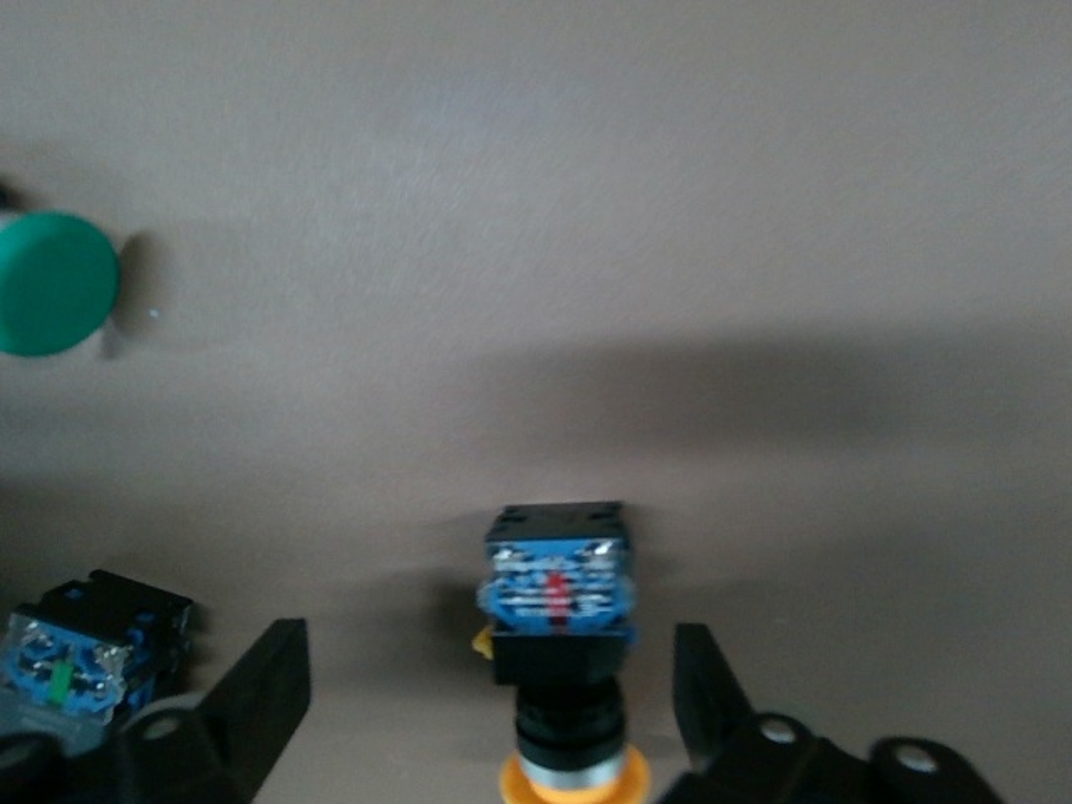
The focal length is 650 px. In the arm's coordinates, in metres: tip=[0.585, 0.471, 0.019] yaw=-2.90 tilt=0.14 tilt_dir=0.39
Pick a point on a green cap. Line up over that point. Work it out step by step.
Green cap: pixel (57, 260)
Where the gripper would land: (497, 640)
Error right in the picture ≈ -0.106 m
Error up in the picture ≈ 0.096 m
Picture right, in the arm's axes = (cos(yaw), sin(yaw)) = (cos(-2.90), sin(-2.90)) = (-0.971, -0.239)
Picture up, in the arm's axes = (-sin(yaw), cos(yaw)) = (0.239, -0.971)
Move = error right * picture right + error up * picture up = -0.106 * (-0.971, -0.239) + 0.096 * (0.239, -0.971) = (0.126, -0.068) m
Target = tip + move = (0.585, 0.471) + (0.126, -0.068) = (0.711, 0.403) m
Length of the move = sqrt(0.126^2 + (-0.068)^2) = 0.143 m
Lined up already (within 0.02 m)? 0.143 >= 0.02, so no
